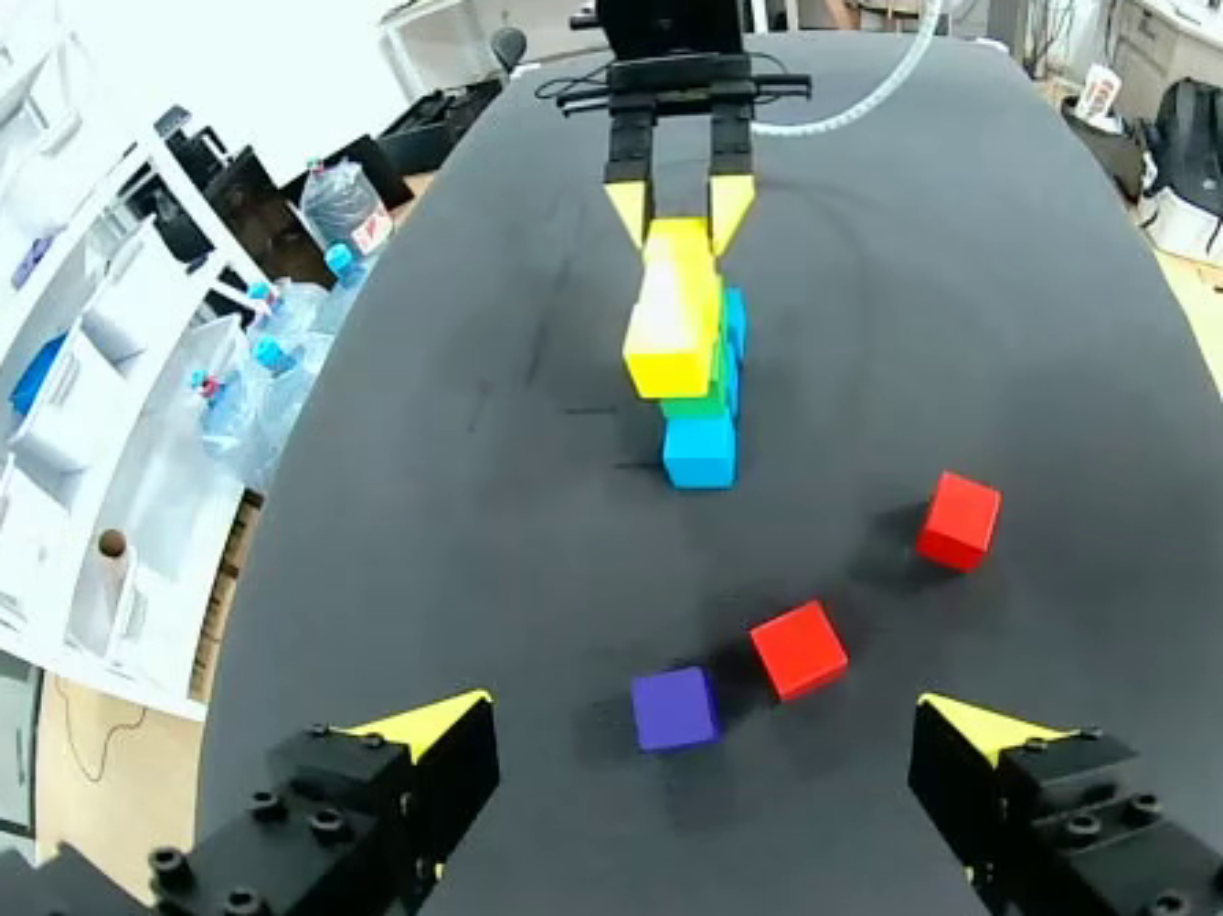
[INFO] the blue cube seen at (695, 440) compared to the red cube seen at (799, 645), nearer: red cube
[INFO] width of the blue cube seen at (695, 440) in scene (centimeters): 3.2
[INFO] depth to the purple cube seen at (670, 700) (centimeters): 22.1
[INFO] the red cube seen at (799, 645) width, estimated (centimeters): 3.0
